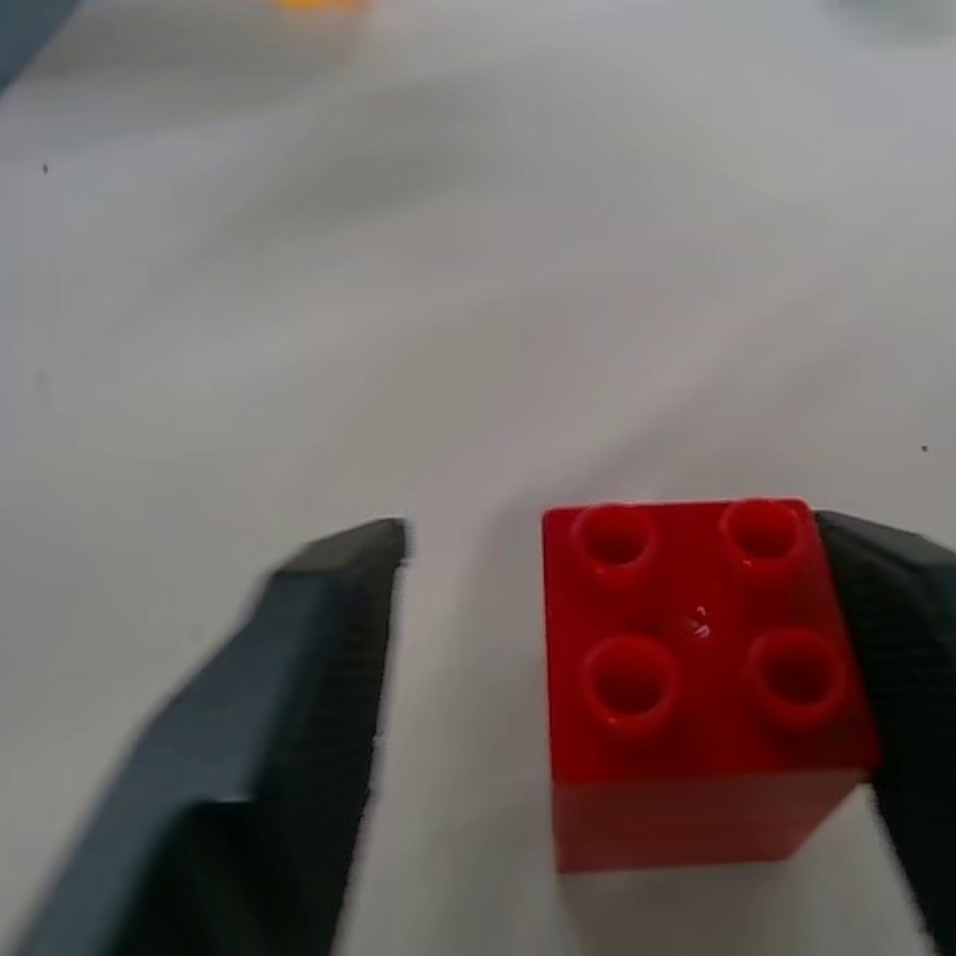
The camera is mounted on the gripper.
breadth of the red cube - 3.3 cm
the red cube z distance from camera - 8.3 cm
